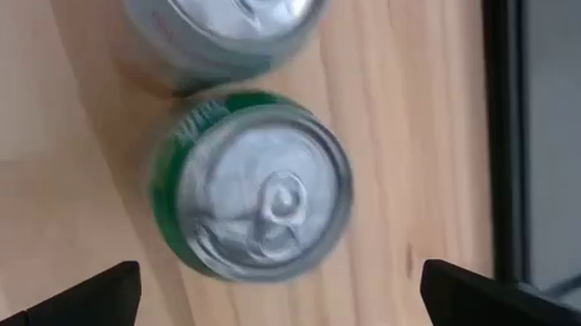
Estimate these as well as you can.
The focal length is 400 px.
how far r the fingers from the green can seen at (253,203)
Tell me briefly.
I'd put it at 2.1 centimeters.

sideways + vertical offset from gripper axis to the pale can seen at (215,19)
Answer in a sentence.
Move the gripper 1.9 centimeters to the left and 6.4 centimeters up.

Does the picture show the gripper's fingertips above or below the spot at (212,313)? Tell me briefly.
In the picture, the gripper's fingertips are above the spot at (212,313).

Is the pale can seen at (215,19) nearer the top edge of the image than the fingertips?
Yes.

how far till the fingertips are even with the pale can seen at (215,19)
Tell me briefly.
The pale can seen at (215,19) is 1.6 centimeters ahead.

